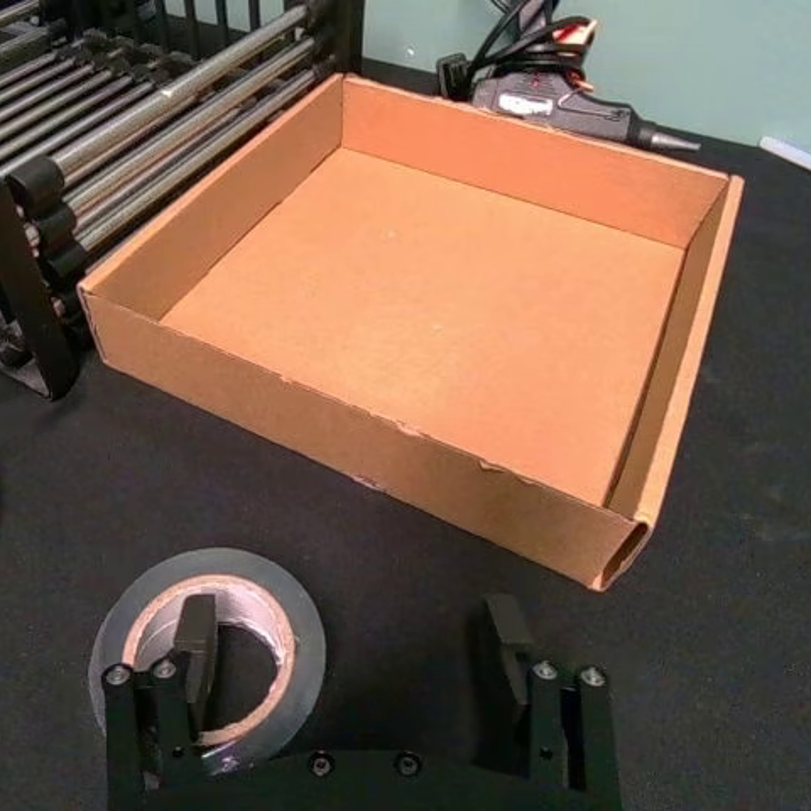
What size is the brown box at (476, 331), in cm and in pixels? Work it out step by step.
True span ≈ 20.1 cm
Edges: (133, 238), (690, 390)
Span in pixels = sqrt((690 - 133)^2 + (390 - 238)^2) = 577 px
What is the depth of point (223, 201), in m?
0.289
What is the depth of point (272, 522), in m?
0.219
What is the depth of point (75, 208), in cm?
22.8
